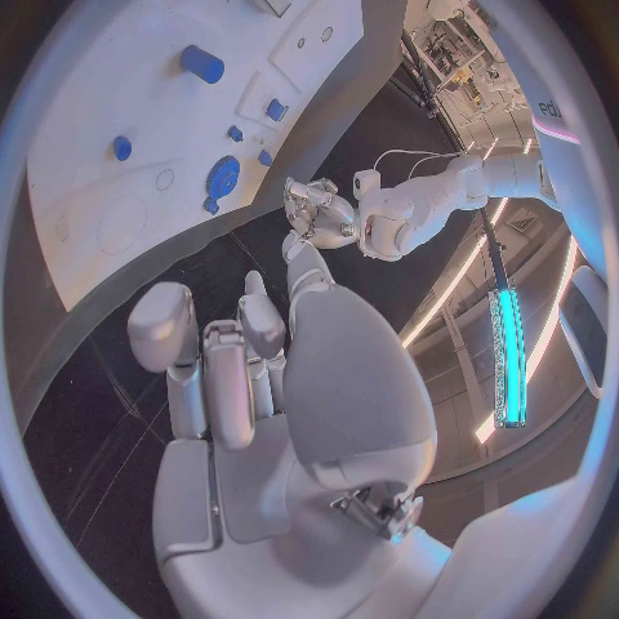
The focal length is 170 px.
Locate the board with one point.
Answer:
[105,143]

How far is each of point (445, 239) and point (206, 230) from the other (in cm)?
149.2

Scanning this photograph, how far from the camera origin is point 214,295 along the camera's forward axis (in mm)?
690

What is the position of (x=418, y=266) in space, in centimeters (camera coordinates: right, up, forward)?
(80.9, 24.2, 105.6)

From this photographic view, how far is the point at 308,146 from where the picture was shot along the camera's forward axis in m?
0.411

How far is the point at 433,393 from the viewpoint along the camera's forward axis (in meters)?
2.094

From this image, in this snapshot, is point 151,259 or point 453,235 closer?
point 151,259

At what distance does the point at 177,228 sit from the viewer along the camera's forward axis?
0.695 feet

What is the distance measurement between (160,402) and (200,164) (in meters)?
0.666

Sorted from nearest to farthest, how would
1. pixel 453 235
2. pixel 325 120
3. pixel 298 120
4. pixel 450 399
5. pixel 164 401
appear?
pixel 298 120
pixel 325 120
pixel 164 401
pixel 453 235
pixel 450 399

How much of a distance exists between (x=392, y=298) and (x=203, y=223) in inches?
45.68

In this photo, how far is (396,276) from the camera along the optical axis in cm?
106.8

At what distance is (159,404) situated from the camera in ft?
1.557

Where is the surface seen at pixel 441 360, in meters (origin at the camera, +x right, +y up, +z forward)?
(2.129, -0.637, 2.142)

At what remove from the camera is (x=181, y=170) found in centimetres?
14.9

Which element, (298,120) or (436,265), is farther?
(436,265)

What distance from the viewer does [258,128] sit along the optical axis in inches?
8.14

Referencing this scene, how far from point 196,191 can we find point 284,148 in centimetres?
22.4
